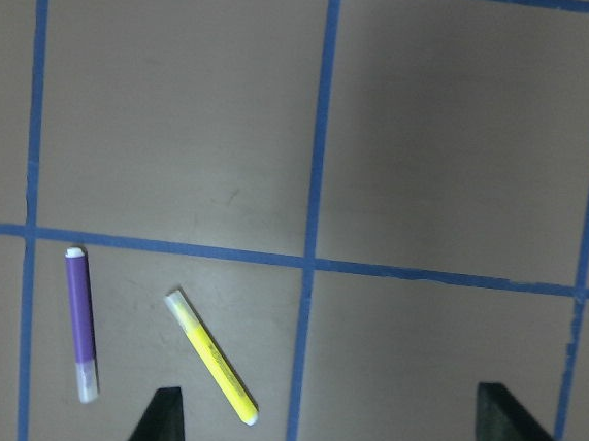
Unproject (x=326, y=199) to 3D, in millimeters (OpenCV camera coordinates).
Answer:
(27, -18, 412)

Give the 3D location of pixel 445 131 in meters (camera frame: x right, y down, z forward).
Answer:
(0.128, -0.076, 0.408)

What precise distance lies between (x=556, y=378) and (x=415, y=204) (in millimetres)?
206

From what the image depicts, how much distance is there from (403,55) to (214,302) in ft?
0.87

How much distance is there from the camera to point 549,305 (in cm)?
42.5

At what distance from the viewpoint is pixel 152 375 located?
42.5 cm

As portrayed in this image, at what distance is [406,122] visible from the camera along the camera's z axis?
40.7 centimetres

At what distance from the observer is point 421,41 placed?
1.313ft

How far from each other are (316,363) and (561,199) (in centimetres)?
25.7

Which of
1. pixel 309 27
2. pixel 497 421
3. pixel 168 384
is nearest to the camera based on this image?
pixel 497 421

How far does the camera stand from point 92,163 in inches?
15.97

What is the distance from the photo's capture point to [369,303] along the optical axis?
422 mm

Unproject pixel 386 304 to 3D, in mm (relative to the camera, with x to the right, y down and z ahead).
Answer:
(81, 74, 423)

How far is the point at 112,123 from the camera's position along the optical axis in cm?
40.2

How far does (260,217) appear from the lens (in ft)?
1.35

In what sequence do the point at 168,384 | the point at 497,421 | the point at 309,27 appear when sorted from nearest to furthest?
the point at 497,421, the point at 309,27, the point at 168,384

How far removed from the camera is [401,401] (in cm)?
43.2

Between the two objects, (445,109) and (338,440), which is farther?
(338,440)

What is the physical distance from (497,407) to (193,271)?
32.0cm

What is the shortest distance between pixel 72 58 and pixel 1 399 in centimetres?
30.8

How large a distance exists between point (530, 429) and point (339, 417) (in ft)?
1.12

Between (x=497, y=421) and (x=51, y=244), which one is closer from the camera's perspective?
(x=497, y=421)

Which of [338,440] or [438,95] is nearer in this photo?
[438,95]
